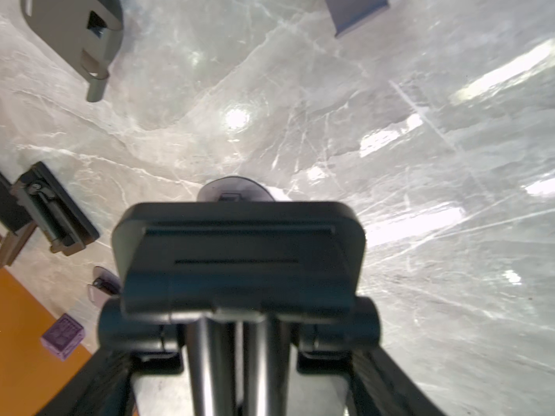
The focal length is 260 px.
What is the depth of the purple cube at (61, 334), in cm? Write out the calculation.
True size ≈ 6.7 cm
Edges: (51, 326), (75, 346)
Size in the image = √((75 - 51)² + (346 - 326)²) = 31 px
Depth = focal length × true size / size in the image = 260 × 6.7 / 31 = 56.2 cm
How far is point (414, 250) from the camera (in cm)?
17.9
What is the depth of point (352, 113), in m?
0.15
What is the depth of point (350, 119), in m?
0.16
